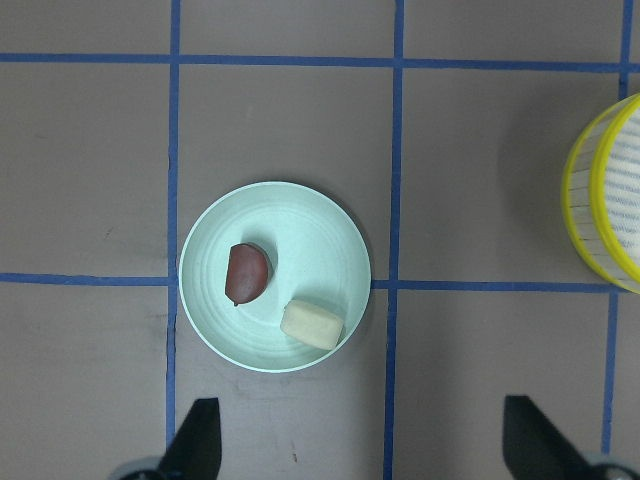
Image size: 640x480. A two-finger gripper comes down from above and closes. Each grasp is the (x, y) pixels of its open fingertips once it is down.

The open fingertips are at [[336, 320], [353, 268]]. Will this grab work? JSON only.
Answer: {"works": false, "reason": "finger_hits_object"}

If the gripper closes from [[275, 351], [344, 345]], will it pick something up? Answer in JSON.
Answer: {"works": false, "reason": "slips"}

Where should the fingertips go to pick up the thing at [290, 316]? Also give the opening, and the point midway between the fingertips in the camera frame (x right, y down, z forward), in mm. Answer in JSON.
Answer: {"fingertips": [[303, 346], [320, 294]], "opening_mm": 58, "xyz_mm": [-13, 87, 491]}

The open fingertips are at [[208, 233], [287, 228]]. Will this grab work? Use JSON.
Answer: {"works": false, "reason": "slips"}

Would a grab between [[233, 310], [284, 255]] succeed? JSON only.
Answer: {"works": true}

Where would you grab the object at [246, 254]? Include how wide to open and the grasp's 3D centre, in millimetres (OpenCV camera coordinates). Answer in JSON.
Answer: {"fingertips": [[222, 267], [280, 276]], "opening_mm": 63, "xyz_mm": [-78, 36, 498]}

